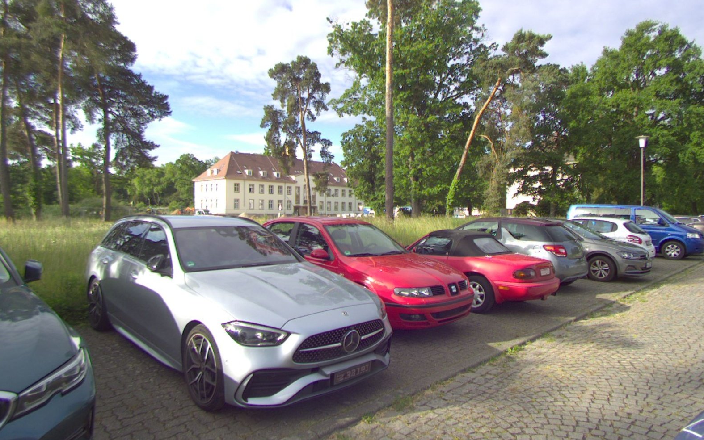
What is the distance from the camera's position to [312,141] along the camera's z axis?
60117 millimetres

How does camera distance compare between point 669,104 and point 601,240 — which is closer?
point 601,240

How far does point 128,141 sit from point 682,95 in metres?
63.5

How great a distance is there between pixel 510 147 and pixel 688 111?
82.0ft

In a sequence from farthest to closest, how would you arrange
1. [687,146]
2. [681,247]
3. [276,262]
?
[687,146]
[681,247]
[276,262]

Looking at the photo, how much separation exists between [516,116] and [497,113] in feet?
12.8

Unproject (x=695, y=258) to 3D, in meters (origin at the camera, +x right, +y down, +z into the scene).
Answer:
(12.28, 1.32, 16.27)

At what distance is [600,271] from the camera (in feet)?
35.5

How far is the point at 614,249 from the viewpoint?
10603mm

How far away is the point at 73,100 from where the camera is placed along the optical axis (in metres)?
37.5

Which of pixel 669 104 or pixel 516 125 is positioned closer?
pixel 516 125

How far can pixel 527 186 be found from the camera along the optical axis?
178ft

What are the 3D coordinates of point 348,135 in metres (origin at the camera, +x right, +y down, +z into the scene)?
(-0.58, -14.51, 78.55)

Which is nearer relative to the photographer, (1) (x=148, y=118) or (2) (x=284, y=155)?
(1) (x=148, y=118)

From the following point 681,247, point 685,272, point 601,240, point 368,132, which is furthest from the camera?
point 368,132

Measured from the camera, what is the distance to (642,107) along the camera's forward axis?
57.1 metres

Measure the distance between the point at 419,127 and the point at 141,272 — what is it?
159ft

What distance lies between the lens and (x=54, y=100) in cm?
3885

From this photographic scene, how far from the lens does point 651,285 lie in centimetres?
1018

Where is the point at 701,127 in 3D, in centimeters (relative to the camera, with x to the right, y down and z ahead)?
(4274, -1086, 5528)

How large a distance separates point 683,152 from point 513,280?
61973mm

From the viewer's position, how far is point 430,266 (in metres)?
5.75

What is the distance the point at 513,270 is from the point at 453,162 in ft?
141
